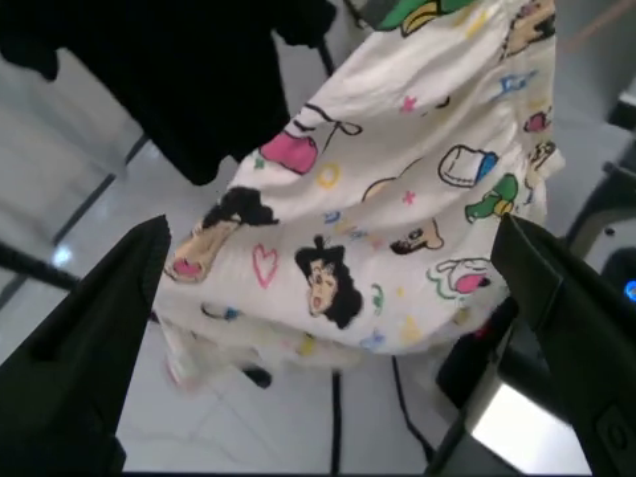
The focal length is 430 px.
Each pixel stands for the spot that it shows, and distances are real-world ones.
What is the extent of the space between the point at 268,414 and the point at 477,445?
0.874m

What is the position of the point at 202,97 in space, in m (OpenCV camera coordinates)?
(-0.205, -0.250, 0.749)

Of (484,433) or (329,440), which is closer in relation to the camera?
(484,433)

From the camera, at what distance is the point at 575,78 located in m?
1.258

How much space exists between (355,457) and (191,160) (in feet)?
2.606

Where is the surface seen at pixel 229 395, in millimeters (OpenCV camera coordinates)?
(-241, 431, 1159)

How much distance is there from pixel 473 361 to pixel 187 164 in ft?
2.338

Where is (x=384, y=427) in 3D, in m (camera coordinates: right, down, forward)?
(0.162, 0.459, 1.042)

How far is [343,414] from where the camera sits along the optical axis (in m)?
1.073

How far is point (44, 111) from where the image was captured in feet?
4.259

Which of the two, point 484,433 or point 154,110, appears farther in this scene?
point 154,110

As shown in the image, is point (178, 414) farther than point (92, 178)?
No

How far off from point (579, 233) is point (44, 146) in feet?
5.032

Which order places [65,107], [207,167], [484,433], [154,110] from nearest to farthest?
[484,433] < [154,110] < [207,167] < [65,107]

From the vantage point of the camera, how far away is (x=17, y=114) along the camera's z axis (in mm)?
1256

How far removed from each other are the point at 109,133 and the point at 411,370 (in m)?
1.324

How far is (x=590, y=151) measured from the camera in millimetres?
1174

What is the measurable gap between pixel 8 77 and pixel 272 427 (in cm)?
124.2

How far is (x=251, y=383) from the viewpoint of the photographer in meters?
1.158

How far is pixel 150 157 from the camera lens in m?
1.608

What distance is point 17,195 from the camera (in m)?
1.385

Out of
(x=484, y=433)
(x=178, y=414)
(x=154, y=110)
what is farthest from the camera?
(x=178, y=414)

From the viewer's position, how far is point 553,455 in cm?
32.5
